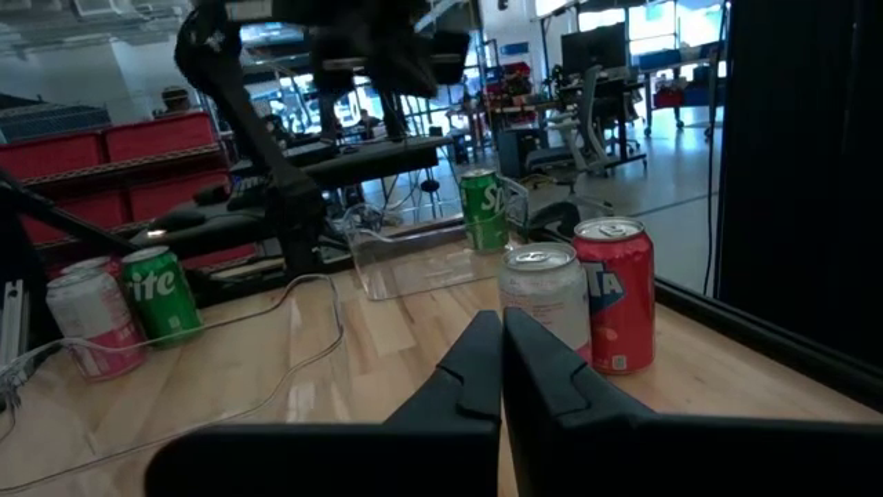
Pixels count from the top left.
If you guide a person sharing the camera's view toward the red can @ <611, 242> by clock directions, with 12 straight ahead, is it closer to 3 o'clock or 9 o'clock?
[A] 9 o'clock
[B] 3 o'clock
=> [B]
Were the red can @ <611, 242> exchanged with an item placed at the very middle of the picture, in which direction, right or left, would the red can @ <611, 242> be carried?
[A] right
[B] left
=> [B]
